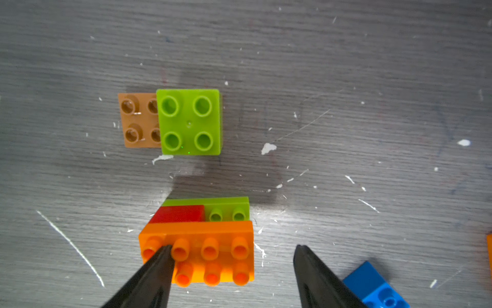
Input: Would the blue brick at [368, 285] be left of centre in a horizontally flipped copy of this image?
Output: yes
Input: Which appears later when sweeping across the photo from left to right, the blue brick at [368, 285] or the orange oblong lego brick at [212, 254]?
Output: the blue brick
